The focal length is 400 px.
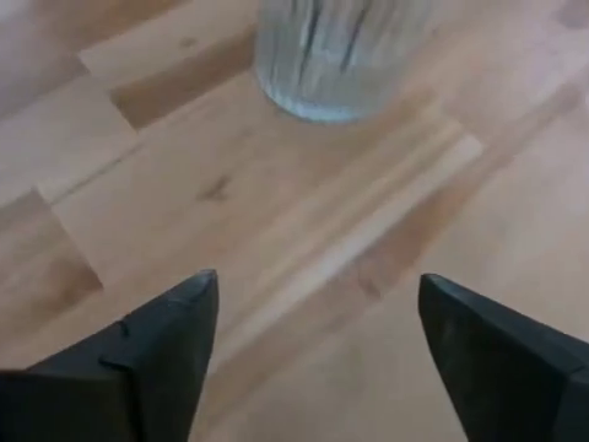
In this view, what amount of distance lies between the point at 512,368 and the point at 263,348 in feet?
0.257

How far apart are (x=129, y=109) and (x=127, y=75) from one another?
0.054 ft

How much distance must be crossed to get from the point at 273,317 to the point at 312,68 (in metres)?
0.092

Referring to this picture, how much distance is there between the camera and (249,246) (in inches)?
5.56

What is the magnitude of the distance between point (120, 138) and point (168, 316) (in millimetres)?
97

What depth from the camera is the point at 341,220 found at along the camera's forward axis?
150mm

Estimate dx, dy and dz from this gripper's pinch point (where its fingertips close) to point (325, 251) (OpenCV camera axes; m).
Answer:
(0.003, -0.009, 0.036)

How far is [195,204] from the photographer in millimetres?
144

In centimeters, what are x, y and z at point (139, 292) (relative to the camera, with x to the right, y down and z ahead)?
(-5.1, 2.4, 13.0)

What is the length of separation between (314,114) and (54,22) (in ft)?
0.374

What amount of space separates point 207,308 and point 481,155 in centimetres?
13.6

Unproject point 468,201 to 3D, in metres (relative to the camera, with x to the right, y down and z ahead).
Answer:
(0.070, -0.008, 0.161)

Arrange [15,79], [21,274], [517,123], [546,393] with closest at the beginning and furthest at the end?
[546,393], [21,274], [15,79], [517,123]

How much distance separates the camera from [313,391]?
12.8 cm

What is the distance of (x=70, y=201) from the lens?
0.449 feet

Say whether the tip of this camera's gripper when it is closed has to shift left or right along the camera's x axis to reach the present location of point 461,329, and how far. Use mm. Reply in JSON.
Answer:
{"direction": "right", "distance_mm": 28}

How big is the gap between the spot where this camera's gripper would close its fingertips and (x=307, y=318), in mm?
30

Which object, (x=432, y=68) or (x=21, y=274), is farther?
(x=432, y=68)

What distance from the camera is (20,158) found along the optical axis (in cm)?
13.9

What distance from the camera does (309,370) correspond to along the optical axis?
0.426 ft

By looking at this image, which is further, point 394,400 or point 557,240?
point 557,240

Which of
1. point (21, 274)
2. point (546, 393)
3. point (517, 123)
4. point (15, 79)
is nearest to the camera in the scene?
point (546, 393)

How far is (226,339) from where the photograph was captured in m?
0.129

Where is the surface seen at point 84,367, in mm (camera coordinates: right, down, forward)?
(-30, 21, 56)

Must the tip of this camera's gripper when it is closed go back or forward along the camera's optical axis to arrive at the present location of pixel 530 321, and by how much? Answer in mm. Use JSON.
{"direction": "back", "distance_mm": 31}

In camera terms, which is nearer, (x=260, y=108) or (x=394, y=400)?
(x=394, y=400)

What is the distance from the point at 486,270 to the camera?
0.498ft
